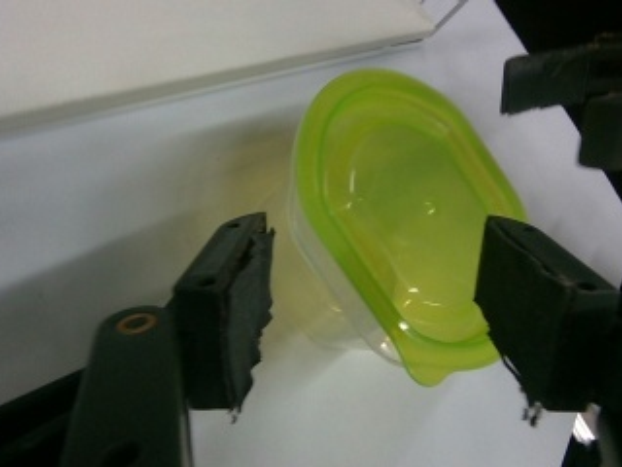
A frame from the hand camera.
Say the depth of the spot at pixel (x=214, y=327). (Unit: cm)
Estimated at 7cm.
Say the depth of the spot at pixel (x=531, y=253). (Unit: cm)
Estimated at 8cm.
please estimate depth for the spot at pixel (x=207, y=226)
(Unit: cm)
Roughly 16cm.
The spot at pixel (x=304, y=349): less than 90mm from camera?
No.
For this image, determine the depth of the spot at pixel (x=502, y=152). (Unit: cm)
The depth is 31cm.
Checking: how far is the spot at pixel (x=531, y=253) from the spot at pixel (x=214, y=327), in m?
Around 0.06m.
